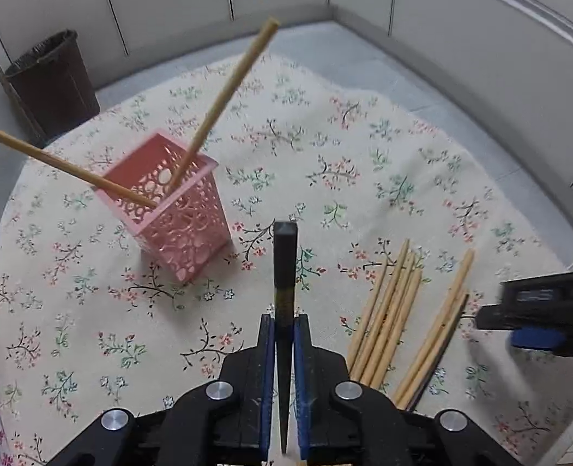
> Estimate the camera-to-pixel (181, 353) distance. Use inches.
10.0 in
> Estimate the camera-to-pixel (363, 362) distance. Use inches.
9.4 in
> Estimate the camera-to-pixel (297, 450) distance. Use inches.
8.2 in
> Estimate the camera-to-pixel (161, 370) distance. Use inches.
9.7 in
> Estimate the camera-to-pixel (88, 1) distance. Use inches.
29.4 in
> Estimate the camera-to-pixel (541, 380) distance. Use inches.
8.4 in
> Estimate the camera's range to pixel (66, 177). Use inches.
14.7 in
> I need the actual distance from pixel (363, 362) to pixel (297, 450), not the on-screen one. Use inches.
3.3 in
